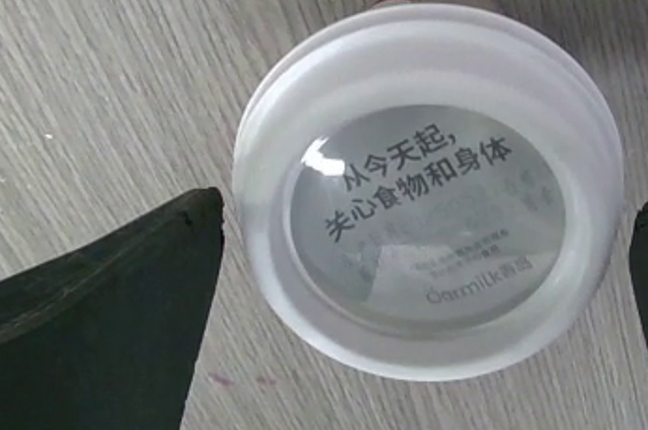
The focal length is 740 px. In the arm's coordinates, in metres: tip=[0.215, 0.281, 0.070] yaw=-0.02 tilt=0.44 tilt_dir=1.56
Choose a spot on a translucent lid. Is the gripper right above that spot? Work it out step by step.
Translucent lid: pixel (426, 210)
Going straight down, the gripper lands at: (421, 212)
Gap right in the image ≈ 0.002 m
Gap up in the image ≈ 0.008 m
Image right, in the arm's axes = (cos(yaw), sin(yaw)) = (cos(-0.02), sin(-0.02)) = (1.000, -0.020)
Image up, in the arm's axes = (-sin(yaw), cos(yaw)) = (0.020, 1.000)
Move = gap right * image right + gap up * image up = 0.002 * (1.000, -0.020) + 0.008 * (0.020, 1.000) = (0.002, 0.008) m
Goal = tip + move = (0.215, 0.281) + (0.002, 0.008) = (0.217, 0.289) m
Distance to move = sqrt(0.002^2 + 0.008^2) = 0.008 m
Lined up (within 0.02 m)? 0.008 < 0.02, so yes
